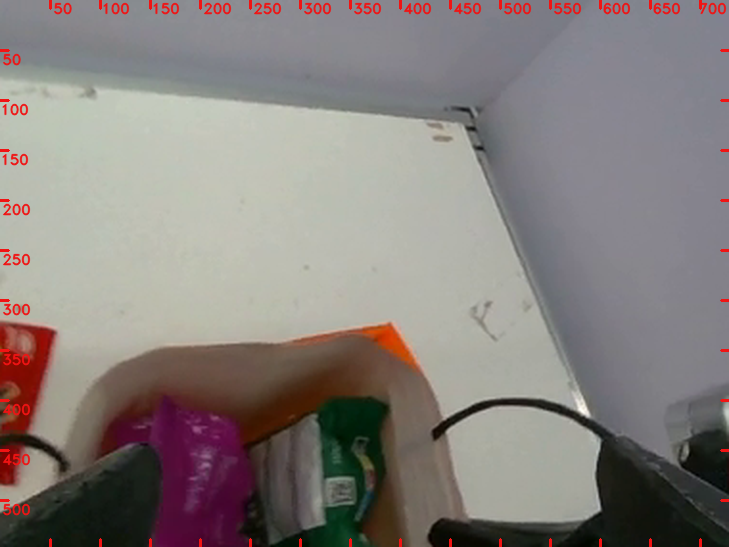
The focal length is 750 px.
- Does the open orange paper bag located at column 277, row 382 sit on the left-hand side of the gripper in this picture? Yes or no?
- Yes.
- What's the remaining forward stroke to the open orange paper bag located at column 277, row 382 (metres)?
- 0.154 m.
